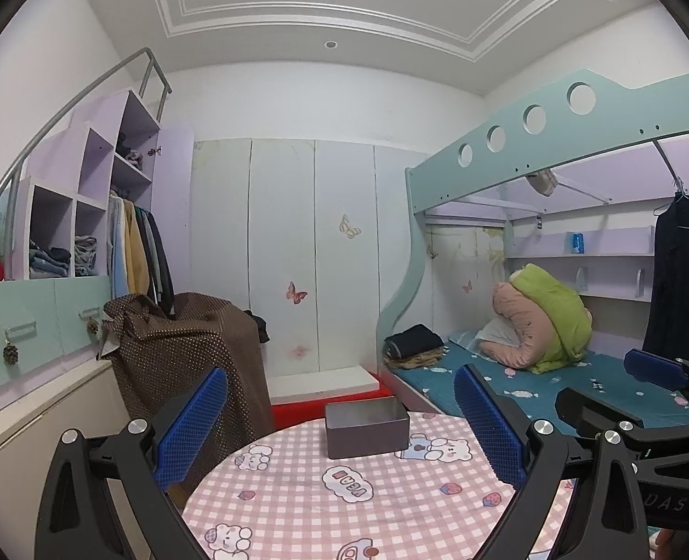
Along the viewing direction, how far away is the spot at pixel (314, 196), in m? Leave out the unit. 1.72
What's the range from the camera to the spot at pixel (346, 215), in m? Leave out the unit. 1.77
Which lies at a shorter distance from the camera: the spot at pixel (301, 432) or the spot at pixel (424, 123)? spot at pixel (301, 432)
i need the depth for the spot at pixel (151, 259)
(in m) Leave out the unit. 1.18
Determine the distance from the spot at pixel (314, 196) to the spot at pixel (117, 203). (in m) Leave out the unit. 1.14
Can you see whether the spot at pixel (361, 255) or the spot at pixel (117, 203) is farther from the camera? spot at pixel (361, 255)
